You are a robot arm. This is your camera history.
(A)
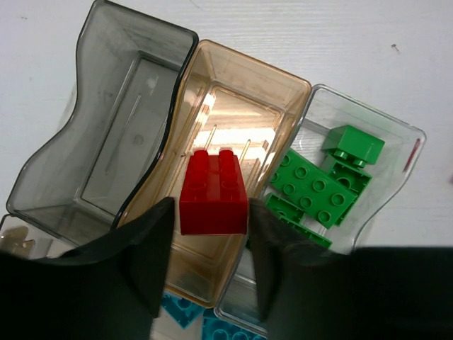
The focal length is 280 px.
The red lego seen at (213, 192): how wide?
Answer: 33 millimetres
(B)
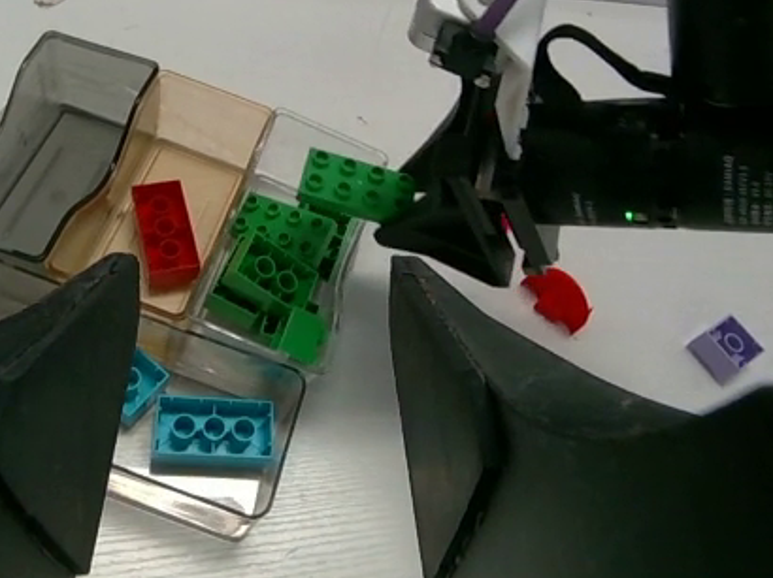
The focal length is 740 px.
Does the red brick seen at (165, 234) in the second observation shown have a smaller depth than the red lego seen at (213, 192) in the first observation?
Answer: no
